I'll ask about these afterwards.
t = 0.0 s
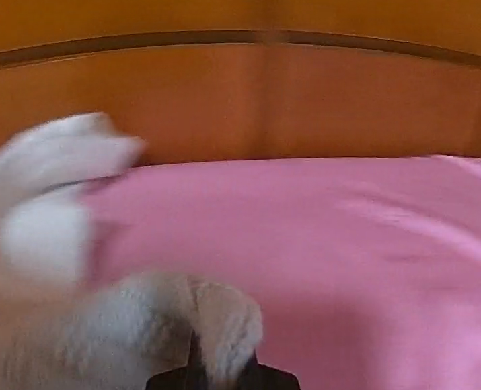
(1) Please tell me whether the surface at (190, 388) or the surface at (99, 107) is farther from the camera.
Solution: the surface at (99, 107)
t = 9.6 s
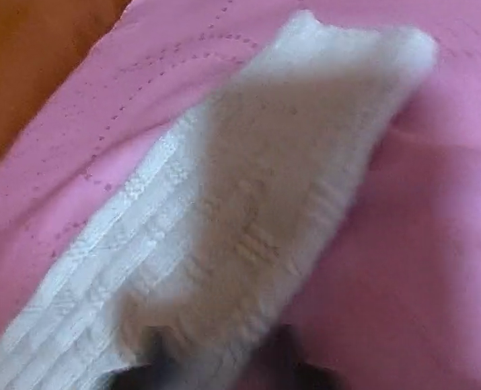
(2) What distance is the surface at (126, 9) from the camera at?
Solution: 370 mm
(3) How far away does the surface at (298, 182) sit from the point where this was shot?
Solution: 152 mm
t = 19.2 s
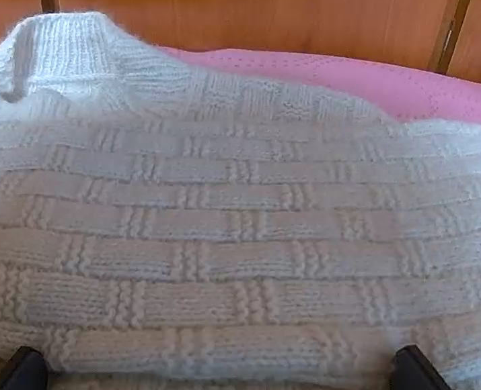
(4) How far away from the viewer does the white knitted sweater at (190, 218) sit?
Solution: 151 mm
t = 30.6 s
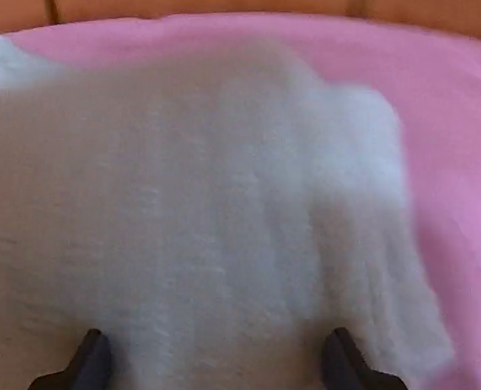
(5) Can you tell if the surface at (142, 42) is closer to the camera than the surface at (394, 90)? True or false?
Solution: false
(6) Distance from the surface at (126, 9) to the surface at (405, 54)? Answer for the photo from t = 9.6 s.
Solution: 301 mm
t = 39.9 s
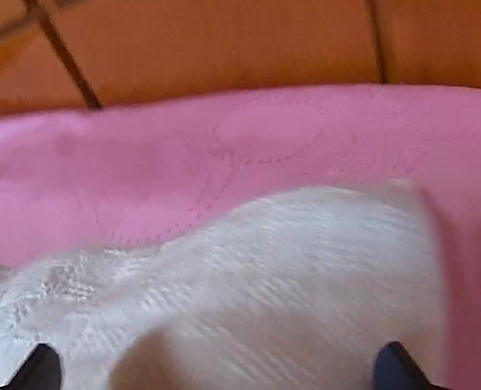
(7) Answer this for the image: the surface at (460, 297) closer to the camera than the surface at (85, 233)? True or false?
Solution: true
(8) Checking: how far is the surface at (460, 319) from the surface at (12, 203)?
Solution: 386 mm
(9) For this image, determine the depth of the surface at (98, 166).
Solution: 348 mm
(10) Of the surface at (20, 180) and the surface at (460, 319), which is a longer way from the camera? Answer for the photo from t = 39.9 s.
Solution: the surface at (20, 180)
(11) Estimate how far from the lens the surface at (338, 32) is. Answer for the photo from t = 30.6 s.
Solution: 403 mm
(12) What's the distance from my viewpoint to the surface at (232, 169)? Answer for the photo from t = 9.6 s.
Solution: 171 mm
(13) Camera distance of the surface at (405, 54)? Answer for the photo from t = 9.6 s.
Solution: 160 mm
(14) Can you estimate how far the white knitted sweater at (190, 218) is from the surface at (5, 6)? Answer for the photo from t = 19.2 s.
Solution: 329 mm
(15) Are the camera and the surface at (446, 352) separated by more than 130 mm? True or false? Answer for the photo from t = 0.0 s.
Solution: true
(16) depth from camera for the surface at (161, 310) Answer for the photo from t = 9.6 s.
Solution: 153 mm
